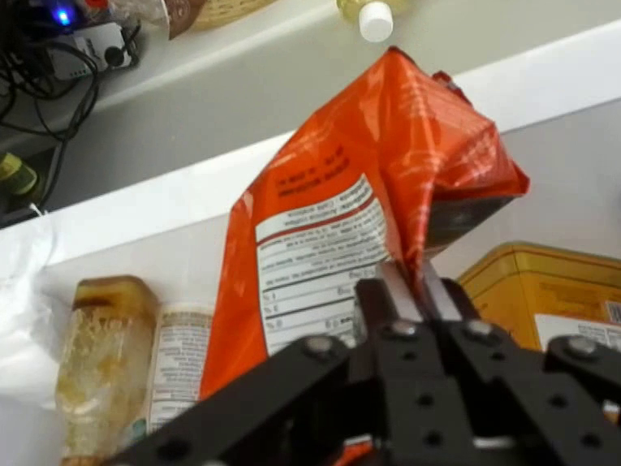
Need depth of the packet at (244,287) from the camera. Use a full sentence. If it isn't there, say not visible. The distance from the camera to the packet at (244,287) is 18.9 centimetres.
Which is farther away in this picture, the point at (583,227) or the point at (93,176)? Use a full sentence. Between the point at (583,227) and the point at (93,176), the greater distance from the camera belongs to the point at (93,176).
